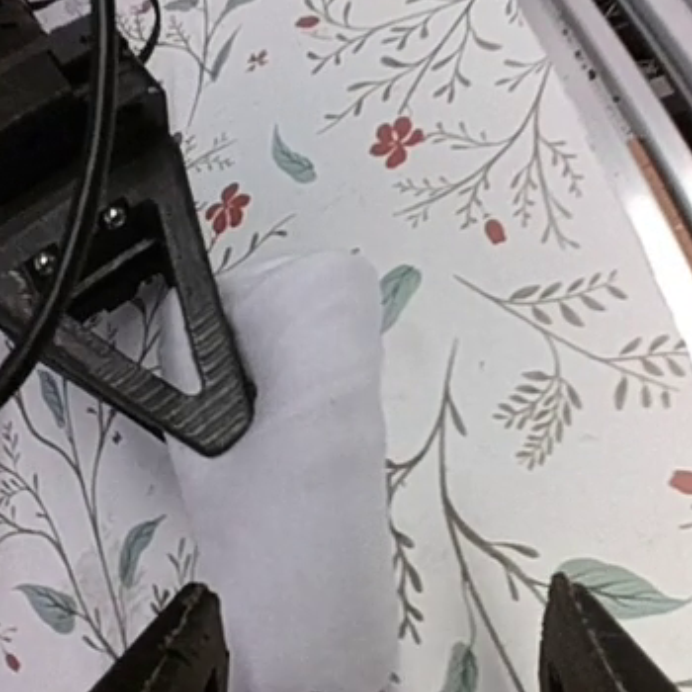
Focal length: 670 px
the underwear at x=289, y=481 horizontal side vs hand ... Left
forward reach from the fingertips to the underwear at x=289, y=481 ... 0.051 meters
